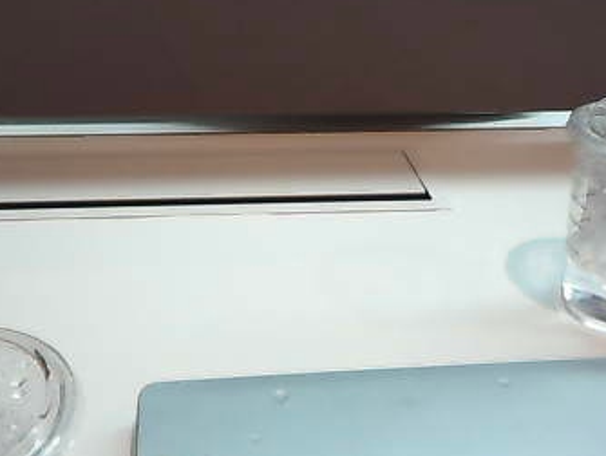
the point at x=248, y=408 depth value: 0.407 m
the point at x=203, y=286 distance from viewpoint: 0.534 m
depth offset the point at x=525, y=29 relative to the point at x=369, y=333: 0.234 m
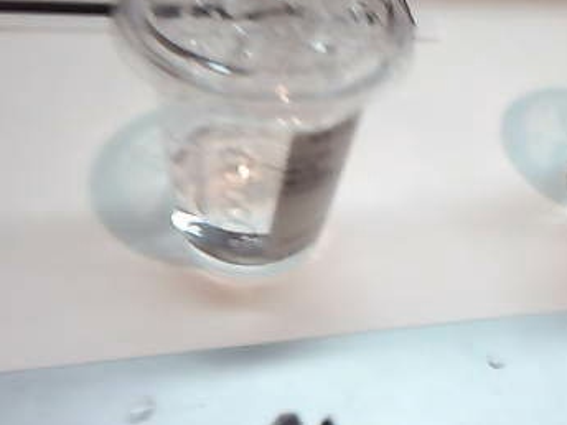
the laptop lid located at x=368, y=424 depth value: 0.238 m
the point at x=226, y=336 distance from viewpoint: 0.280 m
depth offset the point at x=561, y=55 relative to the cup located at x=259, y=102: 0.208 m
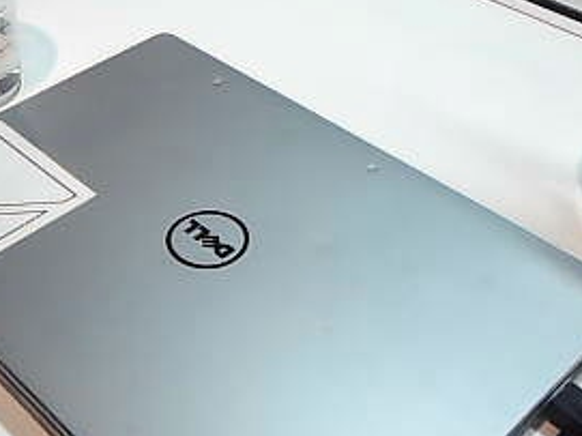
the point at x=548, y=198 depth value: 0.533 m
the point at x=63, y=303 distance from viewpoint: 0.440 m
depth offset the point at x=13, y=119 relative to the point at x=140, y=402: 0.137 m
